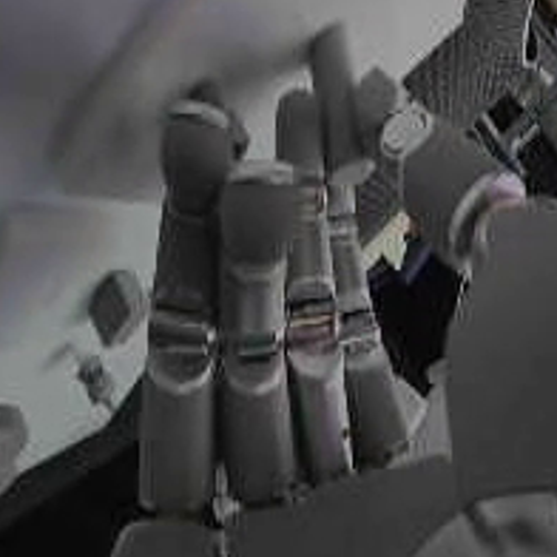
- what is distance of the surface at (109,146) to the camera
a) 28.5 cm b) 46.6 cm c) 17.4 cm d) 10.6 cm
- d
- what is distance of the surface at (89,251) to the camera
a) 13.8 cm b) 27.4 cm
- a
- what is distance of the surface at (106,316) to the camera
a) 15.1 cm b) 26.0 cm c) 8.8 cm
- a
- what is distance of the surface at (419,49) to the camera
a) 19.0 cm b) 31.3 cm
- a
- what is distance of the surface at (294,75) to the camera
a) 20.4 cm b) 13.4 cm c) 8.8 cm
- b
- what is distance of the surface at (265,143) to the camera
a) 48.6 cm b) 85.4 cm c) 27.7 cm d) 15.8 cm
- d
